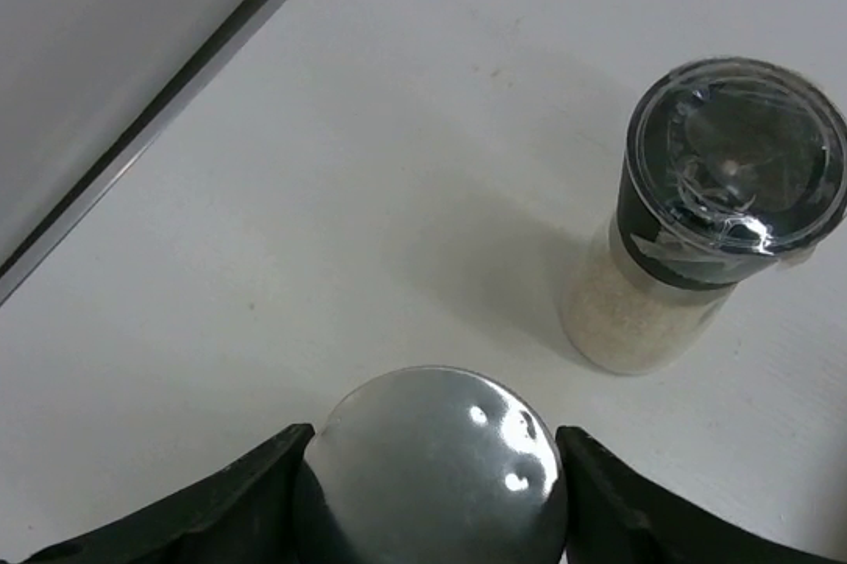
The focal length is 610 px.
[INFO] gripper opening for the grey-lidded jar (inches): 2.1
